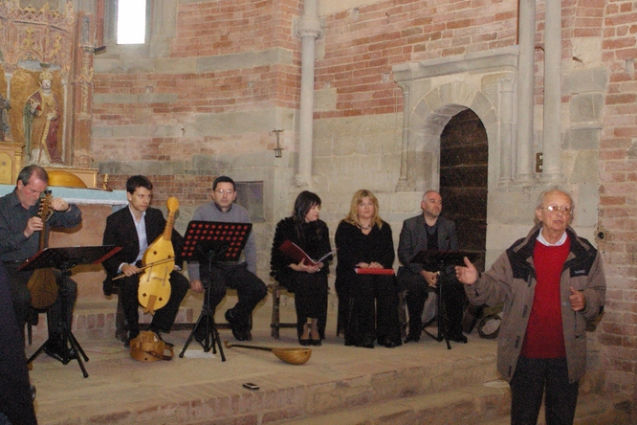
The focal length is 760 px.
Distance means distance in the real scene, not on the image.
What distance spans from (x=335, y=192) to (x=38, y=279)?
5.24 meters

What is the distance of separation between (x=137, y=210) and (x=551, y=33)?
4535mm

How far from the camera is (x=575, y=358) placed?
4.37 meters

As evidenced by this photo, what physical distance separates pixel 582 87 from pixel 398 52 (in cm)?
255

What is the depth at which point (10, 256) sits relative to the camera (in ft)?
19.0

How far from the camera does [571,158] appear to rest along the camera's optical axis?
25.9 feet

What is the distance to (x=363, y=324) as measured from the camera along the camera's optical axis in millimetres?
7114

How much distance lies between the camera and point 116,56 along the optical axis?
11677mm

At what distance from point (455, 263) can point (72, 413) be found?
3.97 metres

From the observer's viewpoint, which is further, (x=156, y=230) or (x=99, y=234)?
(x=99, y=234)

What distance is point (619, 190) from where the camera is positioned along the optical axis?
759cm

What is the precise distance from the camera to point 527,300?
4409 millimetres

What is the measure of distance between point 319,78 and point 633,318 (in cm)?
519

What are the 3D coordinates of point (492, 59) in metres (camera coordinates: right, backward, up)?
(1.93, -8.56, 1.70)

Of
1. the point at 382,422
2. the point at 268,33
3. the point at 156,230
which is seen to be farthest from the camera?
the point at 268,33

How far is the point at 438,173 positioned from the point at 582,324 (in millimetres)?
5266

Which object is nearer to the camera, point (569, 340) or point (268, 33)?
point (569, 340)

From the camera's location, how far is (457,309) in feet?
24.9

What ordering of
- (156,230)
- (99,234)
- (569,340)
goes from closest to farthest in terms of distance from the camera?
(569,340) → (156,230) → (99,234)

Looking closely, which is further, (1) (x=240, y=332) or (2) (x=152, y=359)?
(1) (x=240, y=332)

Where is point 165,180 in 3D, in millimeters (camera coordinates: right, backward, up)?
(-2245, -11184, 471)

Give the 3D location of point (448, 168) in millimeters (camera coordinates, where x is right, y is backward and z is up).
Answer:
(1607, -9509, 539)

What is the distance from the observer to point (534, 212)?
26.1ft
